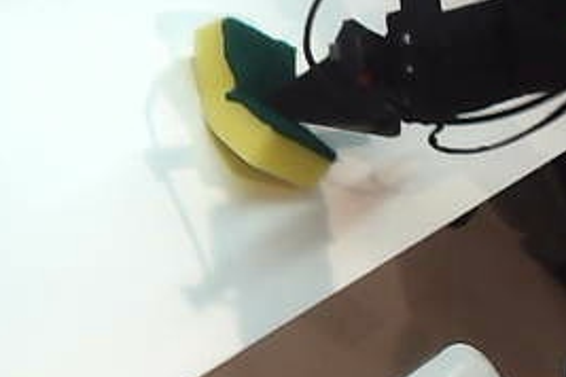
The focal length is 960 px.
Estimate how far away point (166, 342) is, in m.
0.498
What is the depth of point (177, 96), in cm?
57.5
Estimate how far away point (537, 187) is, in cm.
213.3
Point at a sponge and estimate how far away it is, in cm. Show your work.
Location: (244, 64)
Edge pixels: (224, 20), (289, 183)
Size in the image = √((289 - 224)² + (183 - 20)²) = 175 px
True size ≈ 10.3 cm
Distance from the camera = focal length · true size / size in the image = 960 · 10.3 / 175 = 56.5 cm
